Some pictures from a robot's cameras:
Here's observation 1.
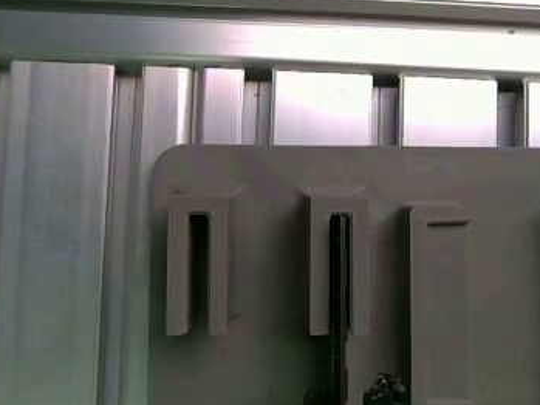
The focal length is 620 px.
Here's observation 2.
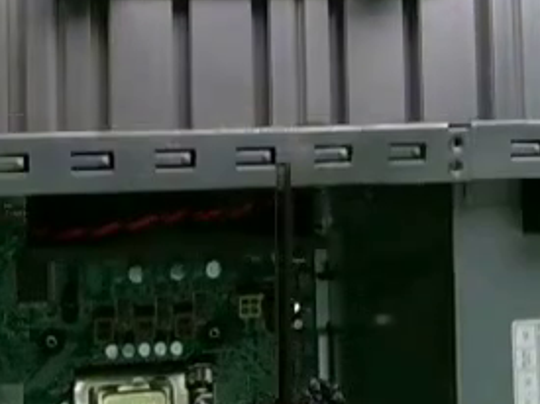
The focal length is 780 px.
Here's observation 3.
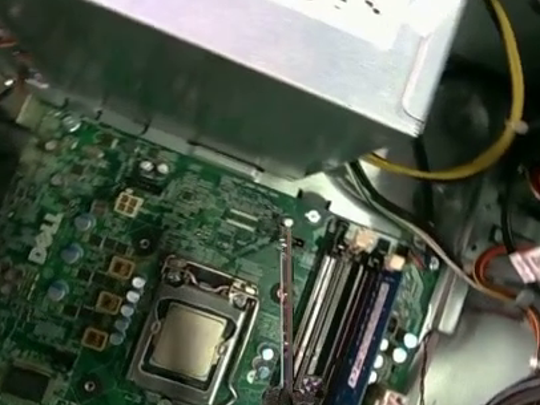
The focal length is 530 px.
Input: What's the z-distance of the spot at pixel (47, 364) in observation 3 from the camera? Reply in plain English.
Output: Depth: 25 centimetres.
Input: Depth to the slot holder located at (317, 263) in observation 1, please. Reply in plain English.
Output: 16 centimetres, roughly.
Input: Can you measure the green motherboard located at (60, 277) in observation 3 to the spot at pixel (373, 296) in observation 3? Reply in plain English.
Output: About 16 centimetres, straight-line.
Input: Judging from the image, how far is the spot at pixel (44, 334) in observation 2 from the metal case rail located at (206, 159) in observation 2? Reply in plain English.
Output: They're about 19 centimetres apart.
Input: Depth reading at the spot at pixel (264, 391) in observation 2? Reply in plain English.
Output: Estimated at 38 centimetres.
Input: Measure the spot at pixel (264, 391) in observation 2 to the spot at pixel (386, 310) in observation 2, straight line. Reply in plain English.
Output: Around 10 centimetres, point to point.
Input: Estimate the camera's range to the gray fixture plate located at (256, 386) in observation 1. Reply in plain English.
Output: Depth: 18 centimetres.
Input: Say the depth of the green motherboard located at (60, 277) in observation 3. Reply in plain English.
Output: 26 centimetres, roughly.
